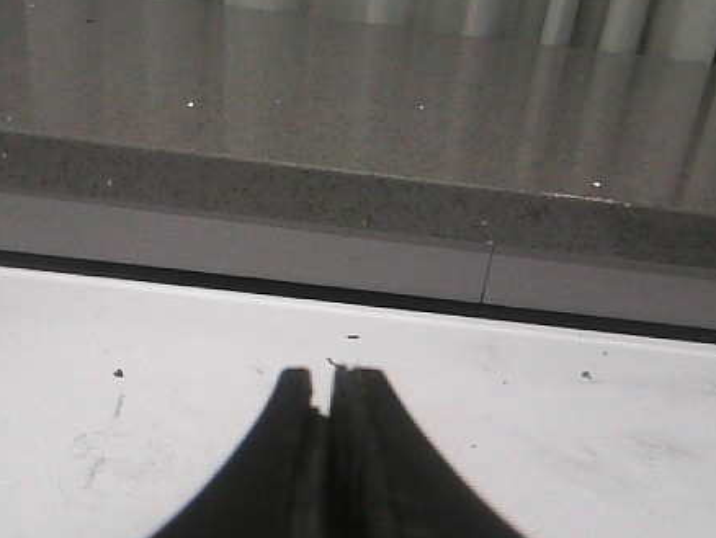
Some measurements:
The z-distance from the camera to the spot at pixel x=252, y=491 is 8.4 centimetres.
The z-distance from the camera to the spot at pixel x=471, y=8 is 108.7 centimetres.
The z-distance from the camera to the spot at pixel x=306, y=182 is 51.7 centimetres.
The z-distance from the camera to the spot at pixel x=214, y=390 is 44.2 centimetres.
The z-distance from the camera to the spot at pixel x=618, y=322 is 56.8 centimetres.
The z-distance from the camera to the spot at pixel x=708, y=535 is 38.8 centimetres.
